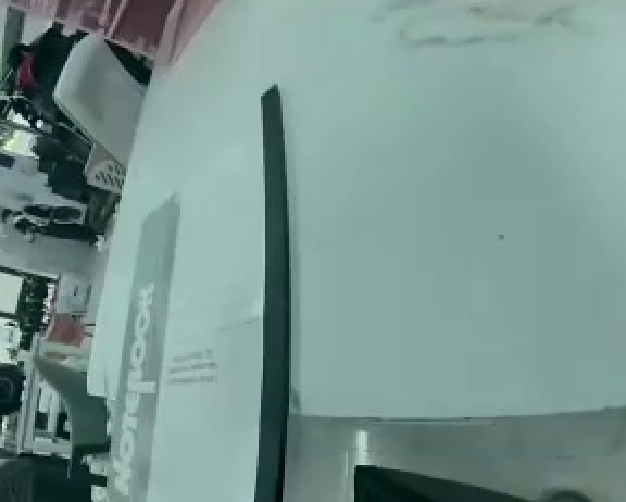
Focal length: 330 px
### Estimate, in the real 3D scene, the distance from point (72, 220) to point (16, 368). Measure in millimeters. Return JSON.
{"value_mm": 4520}

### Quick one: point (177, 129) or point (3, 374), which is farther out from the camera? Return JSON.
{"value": "point (3, 374)"}

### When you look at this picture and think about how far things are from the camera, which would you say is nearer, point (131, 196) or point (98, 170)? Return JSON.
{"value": "point (131, 196)"}

